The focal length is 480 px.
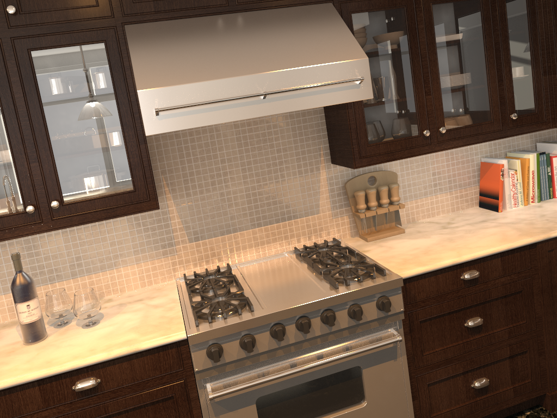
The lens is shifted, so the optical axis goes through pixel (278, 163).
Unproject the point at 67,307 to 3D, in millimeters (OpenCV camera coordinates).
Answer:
(-911, 619, 2069)

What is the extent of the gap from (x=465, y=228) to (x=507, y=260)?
31 cm

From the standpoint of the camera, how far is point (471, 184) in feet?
9.41

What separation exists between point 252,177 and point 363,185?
60 centimetres

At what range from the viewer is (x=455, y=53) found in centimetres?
242

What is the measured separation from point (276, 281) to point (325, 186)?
0.64 m

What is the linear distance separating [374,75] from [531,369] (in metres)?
1.63

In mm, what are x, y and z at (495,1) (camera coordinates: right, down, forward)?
(1110, -828, 2452)

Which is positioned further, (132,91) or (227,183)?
(227,183)

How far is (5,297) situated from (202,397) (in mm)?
1076

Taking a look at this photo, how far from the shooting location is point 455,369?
2.22 m

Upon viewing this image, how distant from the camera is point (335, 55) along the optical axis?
1968 mm

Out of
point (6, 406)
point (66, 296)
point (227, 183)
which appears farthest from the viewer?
point (227, 183)

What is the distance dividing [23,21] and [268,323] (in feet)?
5.00

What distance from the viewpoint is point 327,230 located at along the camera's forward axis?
8.67 feet

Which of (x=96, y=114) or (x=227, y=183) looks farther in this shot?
(x=227, y=183)

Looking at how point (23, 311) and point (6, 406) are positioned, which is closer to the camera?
point (6, 406)

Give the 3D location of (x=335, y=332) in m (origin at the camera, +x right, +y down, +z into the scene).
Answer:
(0.24, 0.70, 1.99)

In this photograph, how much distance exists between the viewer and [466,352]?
7.33 feet

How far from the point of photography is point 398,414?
7.02 ft

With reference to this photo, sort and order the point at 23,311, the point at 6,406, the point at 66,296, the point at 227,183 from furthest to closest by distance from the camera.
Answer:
the point at 227,183 > the point at 66,296 > the point at 23,311 > the point at 6,406

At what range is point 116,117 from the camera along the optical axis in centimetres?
202

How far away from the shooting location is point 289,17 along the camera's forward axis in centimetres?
212
